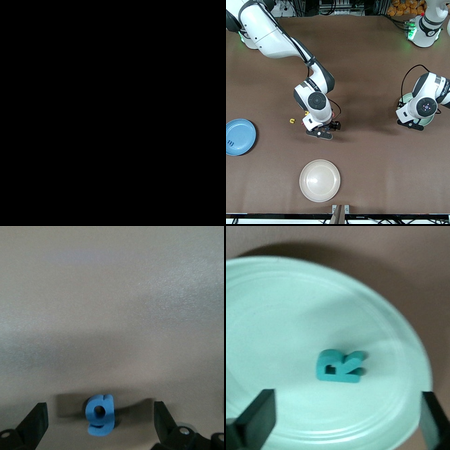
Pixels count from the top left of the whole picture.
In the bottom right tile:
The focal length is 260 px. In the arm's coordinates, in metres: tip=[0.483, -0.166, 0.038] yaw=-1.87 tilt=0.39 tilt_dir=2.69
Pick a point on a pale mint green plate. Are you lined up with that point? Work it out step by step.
Pale mint green plate: at (248, 324)
Where the gripper would land: (353, 370)
Offset right in the image ~ -0.075 m
Offset up in the image ~ 0.034 m
Image right, in the arm's axes = (cos(yaw), sin(yaw)) = (cos(-1.87), sin(-1.87)) = (-0.295, -0.956)
Image up, in the arm's axes = (-sin(yaw), cos(yaw)) = (0.956, -0.295)
Move = offset right * image right + offset up * image up = -0.075 * (-0.295, -0.956) + 0.034 * (0.956, -0.295) = (0.055, 0.062) m
New position = tip + move = (0.483, -0.166) + (0.055, 0.062) = (0.538, -0.104) m
Distance to move = sqrt(0.055**2 + 0.062**2) = 0.083 m
Lined up (within 0.02 m)? 0.083 >= 0.02, so no
